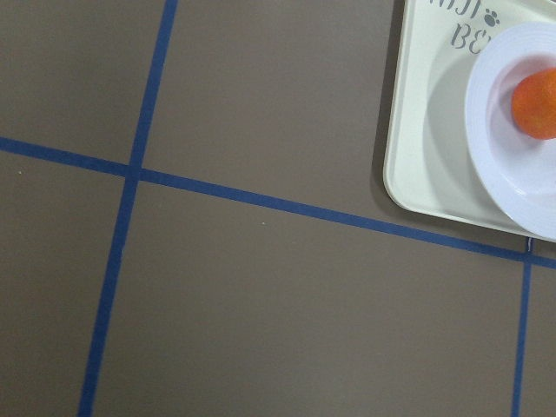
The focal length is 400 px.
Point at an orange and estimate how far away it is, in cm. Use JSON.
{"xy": [533, 99], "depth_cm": 39.8}
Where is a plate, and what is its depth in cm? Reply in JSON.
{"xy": [514, 164], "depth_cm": 42.3}
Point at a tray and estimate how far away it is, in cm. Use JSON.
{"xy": [431, 178], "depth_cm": 39.6}
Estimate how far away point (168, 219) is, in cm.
33.1
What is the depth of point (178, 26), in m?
0.344
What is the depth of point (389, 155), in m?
0.374
